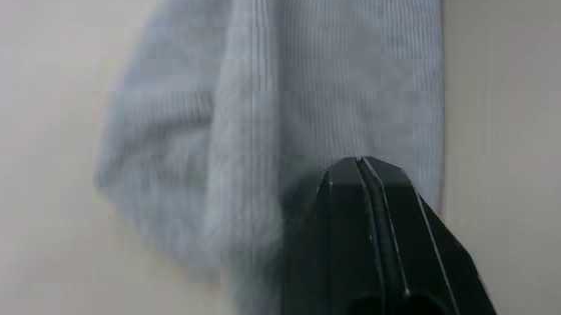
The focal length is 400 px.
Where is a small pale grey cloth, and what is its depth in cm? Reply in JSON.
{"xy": [250, 123], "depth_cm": 8.4}
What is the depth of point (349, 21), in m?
0.11
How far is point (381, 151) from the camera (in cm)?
9.8
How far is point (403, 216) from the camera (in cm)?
6.6
